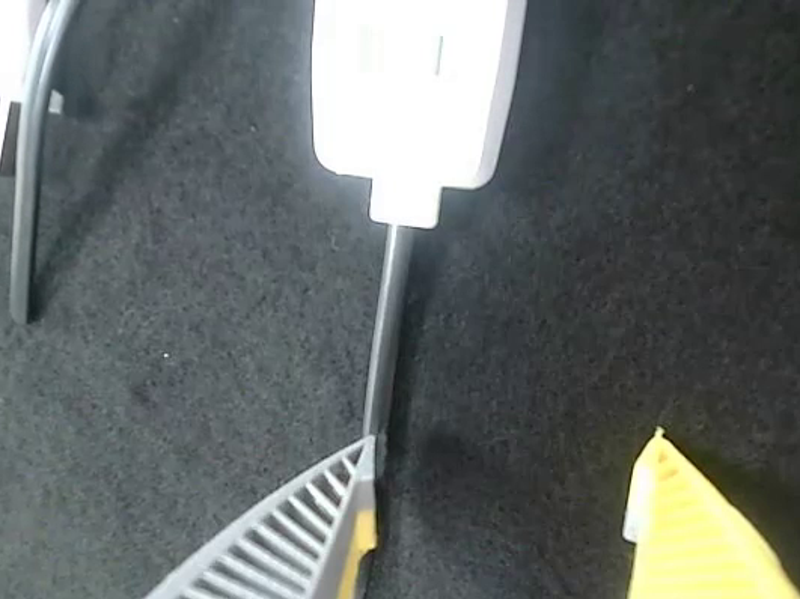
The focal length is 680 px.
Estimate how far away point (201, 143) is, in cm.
13.5
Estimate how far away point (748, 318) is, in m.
0.112
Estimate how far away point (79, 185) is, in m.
0.144
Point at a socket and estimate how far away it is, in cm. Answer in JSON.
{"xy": [419, 77], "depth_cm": 10.5}
